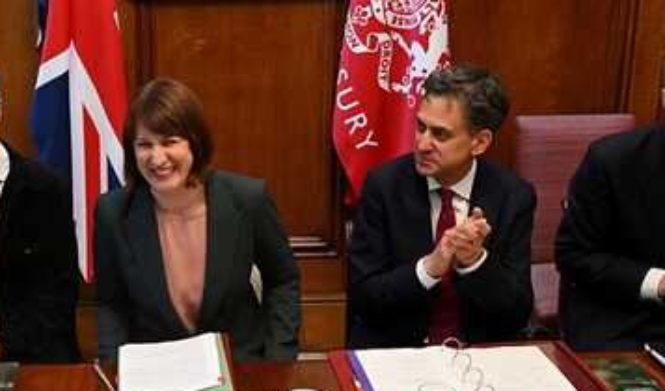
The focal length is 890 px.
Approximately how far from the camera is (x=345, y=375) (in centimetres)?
169

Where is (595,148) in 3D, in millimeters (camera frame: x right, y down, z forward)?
(659, -123, 2302)

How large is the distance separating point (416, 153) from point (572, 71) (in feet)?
4.58

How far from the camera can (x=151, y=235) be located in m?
1.98

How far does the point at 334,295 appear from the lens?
3.43 meters

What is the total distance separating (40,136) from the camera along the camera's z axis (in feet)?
9.50

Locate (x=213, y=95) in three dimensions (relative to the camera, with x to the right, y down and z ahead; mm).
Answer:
(-429, -358, 3153)

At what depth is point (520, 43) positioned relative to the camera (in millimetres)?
3250

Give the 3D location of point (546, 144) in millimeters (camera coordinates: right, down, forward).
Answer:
(686, -168, 2922)

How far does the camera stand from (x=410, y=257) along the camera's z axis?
2.17 meters

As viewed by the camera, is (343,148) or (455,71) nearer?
(455,71)

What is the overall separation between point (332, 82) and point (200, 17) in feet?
1.74

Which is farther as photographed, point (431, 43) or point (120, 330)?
point (431, 43)

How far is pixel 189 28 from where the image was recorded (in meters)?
3.06

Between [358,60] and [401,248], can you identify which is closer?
[401,248]

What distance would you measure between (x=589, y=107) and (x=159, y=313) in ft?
6.67

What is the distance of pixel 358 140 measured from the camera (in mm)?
3098

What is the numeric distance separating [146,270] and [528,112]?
1.85 metres

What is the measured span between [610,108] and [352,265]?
161cm

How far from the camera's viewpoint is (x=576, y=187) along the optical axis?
7.63 feet

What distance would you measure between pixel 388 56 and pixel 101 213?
1.34 meters
